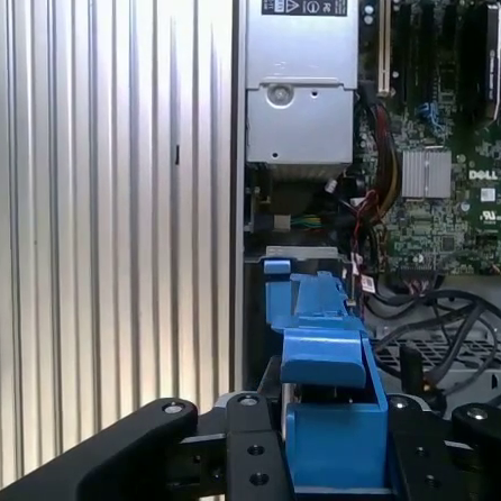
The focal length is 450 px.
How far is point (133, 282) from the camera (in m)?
0.44
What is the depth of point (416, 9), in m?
0.40
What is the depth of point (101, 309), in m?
0.44
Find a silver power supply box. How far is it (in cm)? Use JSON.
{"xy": [301, 18], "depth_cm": 25.9}
